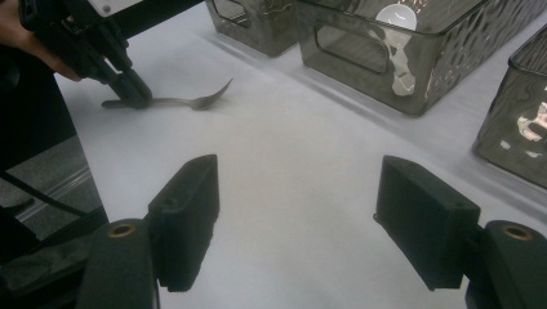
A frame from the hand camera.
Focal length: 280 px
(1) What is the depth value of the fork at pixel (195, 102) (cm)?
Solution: 32.2
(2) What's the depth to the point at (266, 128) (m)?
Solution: 0.272
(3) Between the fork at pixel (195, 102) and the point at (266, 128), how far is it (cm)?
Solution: 10.2
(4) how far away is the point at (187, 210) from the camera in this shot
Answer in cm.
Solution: 6.8
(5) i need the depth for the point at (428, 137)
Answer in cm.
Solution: 22.6
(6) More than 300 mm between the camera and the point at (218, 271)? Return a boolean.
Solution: false
